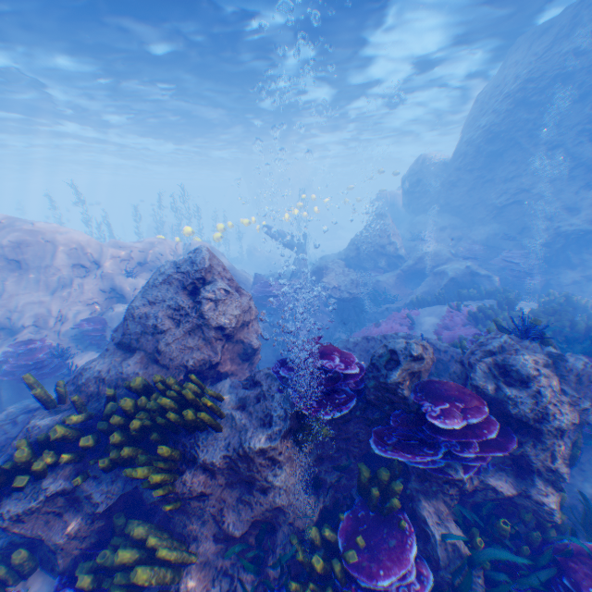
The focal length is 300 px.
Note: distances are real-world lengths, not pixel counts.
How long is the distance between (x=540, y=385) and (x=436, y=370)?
8.79 feet

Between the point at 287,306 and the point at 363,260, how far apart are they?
6.48 metres

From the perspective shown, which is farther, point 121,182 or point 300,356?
point 121,182

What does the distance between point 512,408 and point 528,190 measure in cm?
1466

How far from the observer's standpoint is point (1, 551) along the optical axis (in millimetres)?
4074

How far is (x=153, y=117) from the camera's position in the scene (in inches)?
908

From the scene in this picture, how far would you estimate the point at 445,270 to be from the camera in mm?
13289

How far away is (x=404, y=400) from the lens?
13.5 feet

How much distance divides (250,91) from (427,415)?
2141 centimetres

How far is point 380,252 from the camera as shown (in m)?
16.8

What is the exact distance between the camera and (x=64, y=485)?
154 inches

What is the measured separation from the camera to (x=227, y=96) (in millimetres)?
19547

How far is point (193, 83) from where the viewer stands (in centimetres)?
1739

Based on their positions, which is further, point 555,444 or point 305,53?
point 305,53

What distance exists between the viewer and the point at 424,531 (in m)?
4.03

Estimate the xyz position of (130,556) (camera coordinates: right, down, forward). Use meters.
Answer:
(-2.04, 3.22, 3.66)

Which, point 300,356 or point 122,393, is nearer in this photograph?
point 300,356

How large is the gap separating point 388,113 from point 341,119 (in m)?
3.85

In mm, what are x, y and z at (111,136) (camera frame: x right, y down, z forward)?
(-17612, -15229, 28250)

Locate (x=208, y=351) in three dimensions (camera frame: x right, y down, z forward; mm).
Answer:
(-1582, 996, 5355)

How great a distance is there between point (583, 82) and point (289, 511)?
18.3m

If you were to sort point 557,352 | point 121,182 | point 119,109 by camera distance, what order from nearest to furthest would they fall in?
point 557,352 → point 119,109 → point 121,182

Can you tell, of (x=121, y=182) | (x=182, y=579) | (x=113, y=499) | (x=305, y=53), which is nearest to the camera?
(x=182, y=579)
